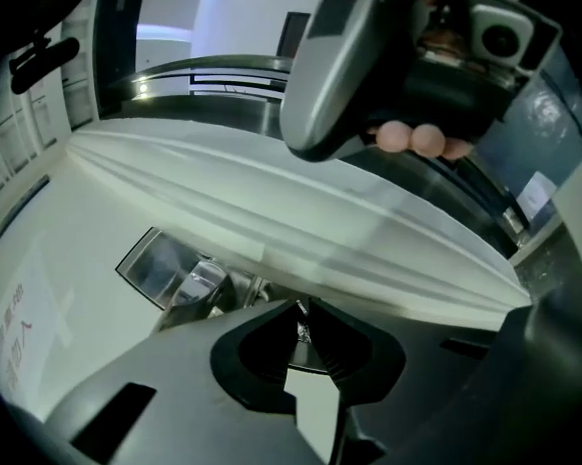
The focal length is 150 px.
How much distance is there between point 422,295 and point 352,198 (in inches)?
5.76

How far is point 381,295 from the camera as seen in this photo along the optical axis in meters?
0.144

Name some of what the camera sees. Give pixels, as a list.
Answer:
- lock plate (167, 270)
- small shiny key (301, 326)

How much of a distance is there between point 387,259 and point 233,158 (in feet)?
0.749

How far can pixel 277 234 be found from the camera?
5.76 inches

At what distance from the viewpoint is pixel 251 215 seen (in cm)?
15.2

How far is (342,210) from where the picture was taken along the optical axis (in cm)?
17.0

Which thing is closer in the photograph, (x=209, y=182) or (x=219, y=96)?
(x=209, y=182)

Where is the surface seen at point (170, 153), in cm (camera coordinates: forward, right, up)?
(18.4, -18.8, 12.0)

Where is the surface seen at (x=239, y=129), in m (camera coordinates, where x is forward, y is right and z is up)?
(0.339, -0.137, 0.268)

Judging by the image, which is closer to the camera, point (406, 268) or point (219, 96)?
point (406, 268)

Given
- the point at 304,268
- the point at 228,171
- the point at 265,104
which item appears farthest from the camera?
the point at 265,104

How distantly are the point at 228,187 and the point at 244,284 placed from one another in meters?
0.109

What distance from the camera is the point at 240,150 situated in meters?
0.275

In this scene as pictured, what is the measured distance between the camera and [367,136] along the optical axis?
0.072 metres

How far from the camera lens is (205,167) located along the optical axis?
17.6cm

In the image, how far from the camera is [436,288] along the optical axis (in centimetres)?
13.9

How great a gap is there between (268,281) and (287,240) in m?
0.043
